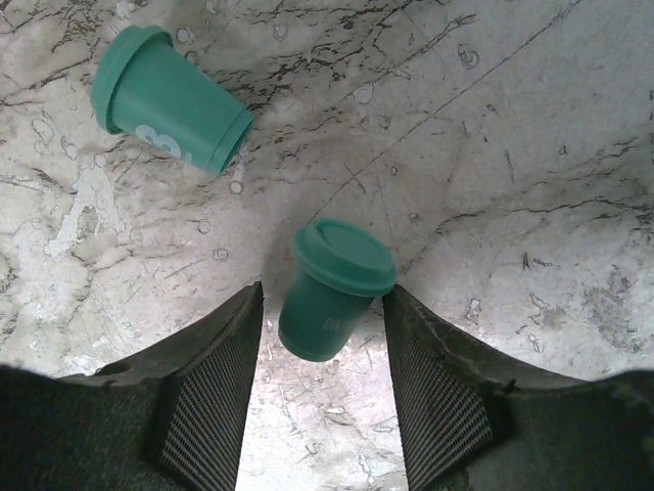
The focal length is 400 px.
> So how far away from us is the point at column 167, row 384 in this picture?
a) 10 cm b) 6 cm
b)
> So how far away from us is the point at column 275, row 287 in this picture?
a) 16 cm b) 33 cm c) 8 cm
a)
> So how far away from us is the point at column 96, row 365 in this picture?
a) 68 cm b) 34 cm c) 17 cm
c)
> So how far away from us is the point at column 523, row 134 in this picture?
a) 1 cm b) 14 cm c) 3 cm d) 6 cm
b)
> So how far away from us is the point at column 413, row 399 in this picture?
a) 14 cm b) 10 cm
b)
> So how far away from us is the point at column 139, row 275 in this picture?
a) 16 cm b) 5 cm c) 9 cm
a)
